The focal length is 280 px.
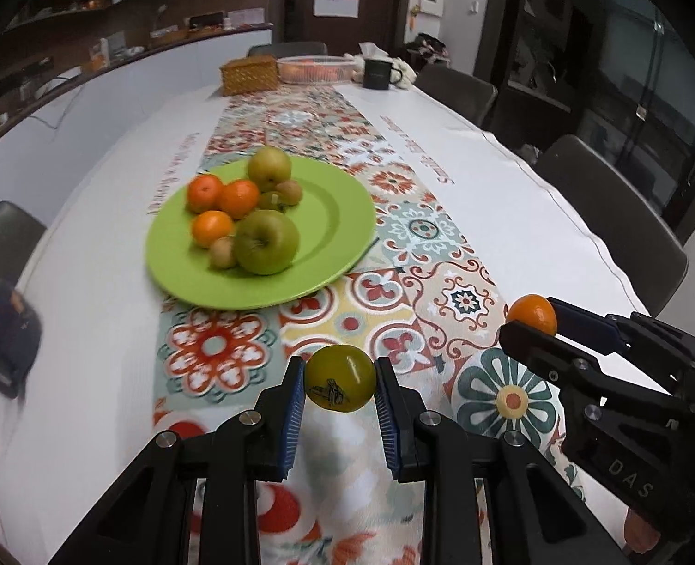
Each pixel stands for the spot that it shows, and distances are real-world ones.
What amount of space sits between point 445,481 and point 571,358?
7.9 centimetres

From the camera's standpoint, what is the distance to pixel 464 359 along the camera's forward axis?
0.190 m

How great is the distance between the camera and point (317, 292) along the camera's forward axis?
0.218m

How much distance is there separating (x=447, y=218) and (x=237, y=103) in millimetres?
599

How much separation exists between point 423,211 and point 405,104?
1.611 feet

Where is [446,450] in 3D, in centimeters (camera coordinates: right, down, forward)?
(2.6, 4.4, 6.2)

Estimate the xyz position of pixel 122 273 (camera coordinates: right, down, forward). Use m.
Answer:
(-0.221, -0.012, 0.216)

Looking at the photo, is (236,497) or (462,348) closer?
(236,497)

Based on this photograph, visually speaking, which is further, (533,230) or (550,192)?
(550,192)

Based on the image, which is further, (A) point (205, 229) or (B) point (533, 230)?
(B) point (533, 230)

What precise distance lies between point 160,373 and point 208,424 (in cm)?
5.5

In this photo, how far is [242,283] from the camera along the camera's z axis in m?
0.201

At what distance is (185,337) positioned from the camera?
0.601ft

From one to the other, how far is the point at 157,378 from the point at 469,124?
0.760 metres

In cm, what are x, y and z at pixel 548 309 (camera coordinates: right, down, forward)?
(10.7, 1.3, 12.3)

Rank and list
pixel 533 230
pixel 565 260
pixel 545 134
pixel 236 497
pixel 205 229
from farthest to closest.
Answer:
pixel 545 134
pixel 533 230
pixel 565 260
pixel 205 229
pixel 236 497

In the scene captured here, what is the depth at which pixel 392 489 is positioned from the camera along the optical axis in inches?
5.19

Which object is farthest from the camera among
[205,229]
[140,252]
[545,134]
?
[545,134]

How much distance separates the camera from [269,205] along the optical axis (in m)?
0.244

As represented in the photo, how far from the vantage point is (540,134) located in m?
1.717

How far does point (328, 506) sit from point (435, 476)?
0.109m

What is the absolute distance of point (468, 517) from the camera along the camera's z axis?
0.041 metres

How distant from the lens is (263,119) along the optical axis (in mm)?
474
